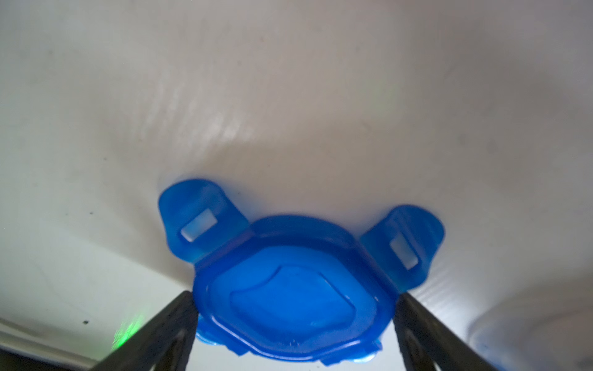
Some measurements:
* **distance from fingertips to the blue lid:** 18 mm
